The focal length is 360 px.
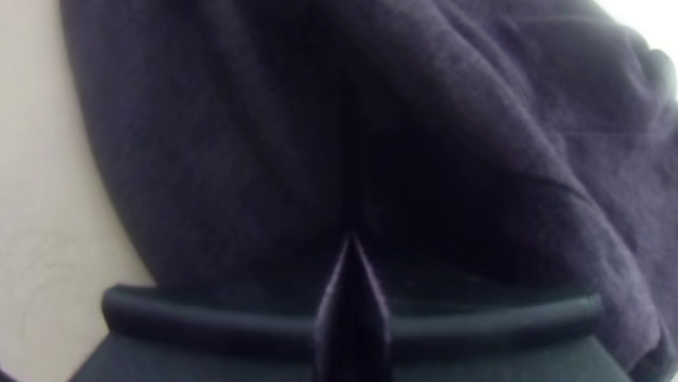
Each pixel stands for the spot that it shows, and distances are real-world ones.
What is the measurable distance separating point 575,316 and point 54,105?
0.181 metres

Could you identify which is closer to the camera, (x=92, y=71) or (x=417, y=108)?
(x=417, y=108)

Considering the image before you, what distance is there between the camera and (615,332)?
2.53 inches

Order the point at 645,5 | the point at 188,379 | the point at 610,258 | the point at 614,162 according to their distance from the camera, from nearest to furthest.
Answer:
the point at 188,379, the point at 610,258, the point at 614,162, the point at 645,5

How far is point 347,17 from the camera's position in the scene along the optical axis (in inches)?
3.37

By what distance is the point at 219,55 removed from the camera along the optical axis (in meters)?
0.113

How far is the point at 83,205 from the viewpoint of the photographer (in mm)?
115

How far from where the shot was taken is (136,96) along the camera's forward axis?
0.112m

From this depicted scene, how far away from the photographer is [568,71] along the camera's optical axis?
0.109 m

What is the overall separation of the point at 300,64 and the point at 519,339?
100 millimetres

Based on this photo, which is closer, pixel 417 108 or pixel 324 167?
pixel 417 108

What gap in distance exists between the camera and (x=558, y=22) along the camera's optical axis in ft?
0.369

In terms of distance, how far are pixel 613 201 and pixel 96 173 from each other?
0.633 ft

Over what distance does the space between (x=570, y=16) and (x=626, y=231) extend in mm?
94

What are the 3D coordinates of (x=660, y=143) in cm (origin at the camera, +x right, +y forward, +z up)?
(13.3, 10.2, 1.4)

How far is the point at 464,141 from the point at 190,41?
3.93 inches

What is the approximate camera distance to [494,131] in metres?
0.073

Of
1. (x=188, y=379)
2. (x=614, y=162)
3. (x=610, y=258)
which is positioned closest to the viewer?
(x=188, y=379)

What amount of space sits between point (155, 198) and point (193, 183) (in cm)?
1.6

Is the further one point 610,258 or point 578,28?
point 578,28

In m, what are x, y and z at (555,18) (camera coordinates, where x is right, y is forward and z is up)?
(0.090, 0.115, 0.069)

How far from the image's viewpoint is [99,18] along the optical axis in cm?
11.1

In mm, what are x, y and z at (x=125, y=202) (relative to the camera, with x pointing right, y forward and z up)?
(-76, 112, -6)
